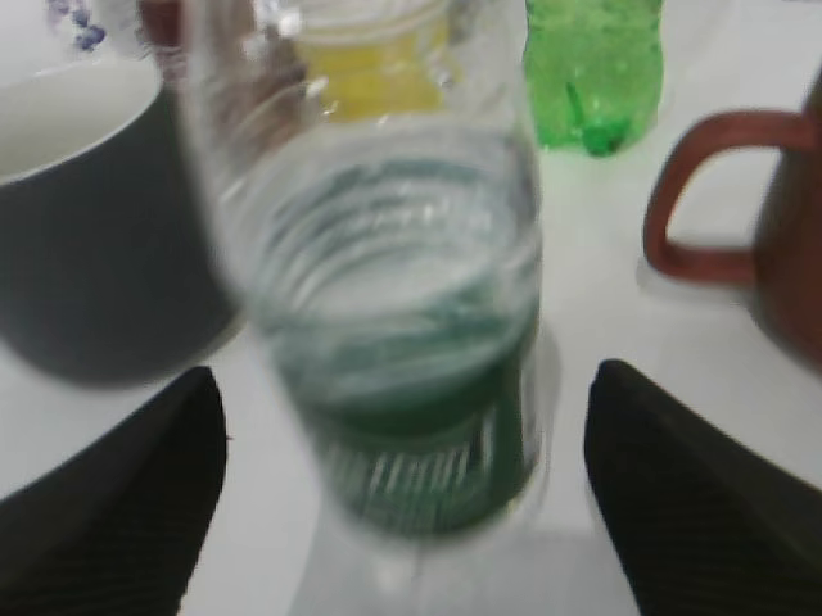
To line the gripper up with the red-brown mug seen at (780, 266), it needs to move 9.5 centimeters right.
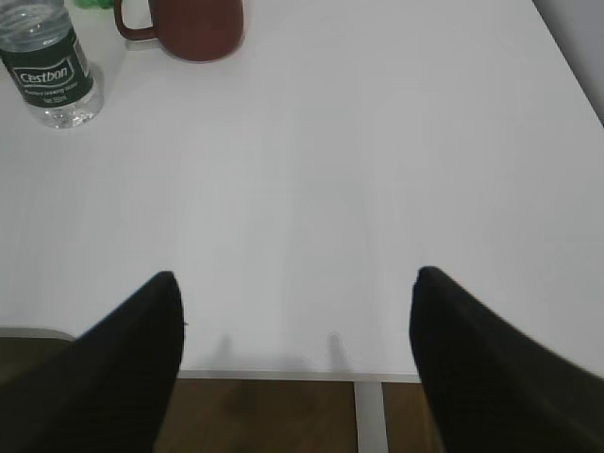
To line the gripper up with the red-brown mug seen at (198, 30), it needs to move 8.2 centimeters left.
